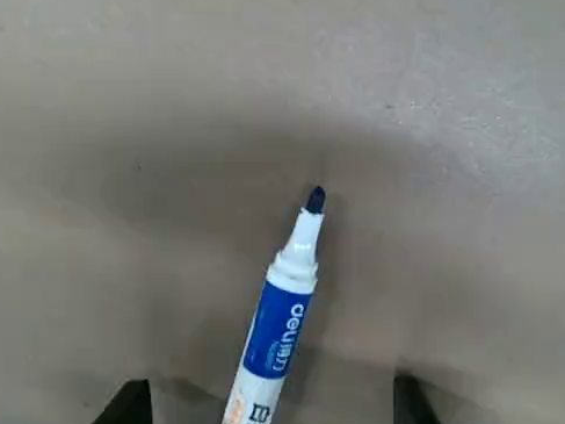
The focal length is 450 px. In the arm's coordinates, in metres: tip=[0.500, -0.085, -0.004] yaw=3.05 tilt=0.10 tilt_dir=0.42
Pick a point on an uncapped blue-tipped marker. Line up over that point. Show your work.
Uncapped blue-tipped marker: at (277, 318)
Going straight down, the gripper lands at: (276, 384)
Gap right in the picture: about 0.004 m
Gap up in the picture: about 0.031 m
Picture right, in the arm's axes = (cos(yaw), sin(yaw)) = (cos(3.05), sin(3.05)) = (-0.996, 0.091)
Picture up, in the arm's axes = (-sin(yaw), cos(yaw)) = (-0.091, -0.996)
Move = gap right * picture right + gap up * picture up = 0.004 * (-0.996, 0.091) + 0.031 * (-0.091, -0.996) = (-0.007, -0.031) m
New position = tip + move = (0.500, -0.085) + (-0.007, -0.031) = (0.493, -0.116) m
Distance to move = sqrt((-0.007)^2 + (-0.031)^2) = 0.032 m
Lined up already (within 0.02 m)? 0.032 >= 0.02, so no
